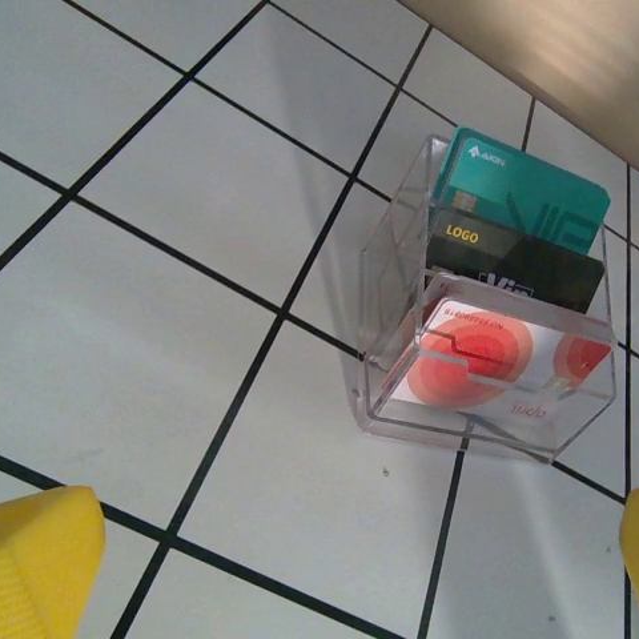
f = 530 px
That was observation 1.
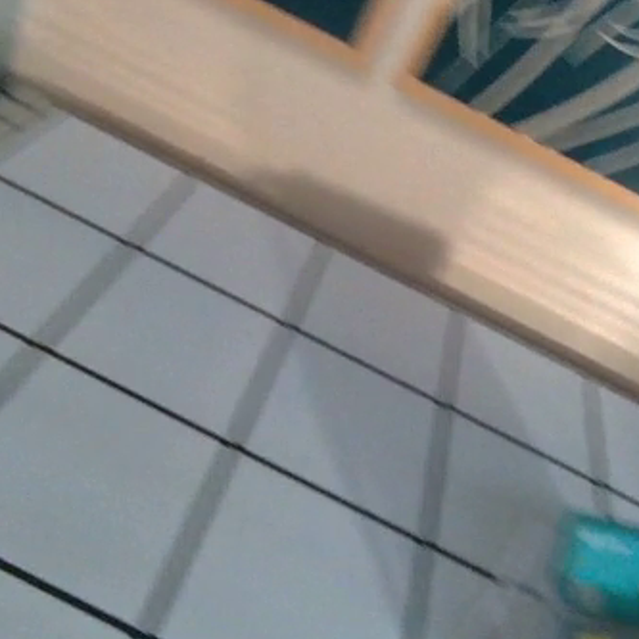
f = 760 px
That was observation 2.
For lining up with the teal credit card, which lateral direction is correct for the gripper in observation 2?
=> right
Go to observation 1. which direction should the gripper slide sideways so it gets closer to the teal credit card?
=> right
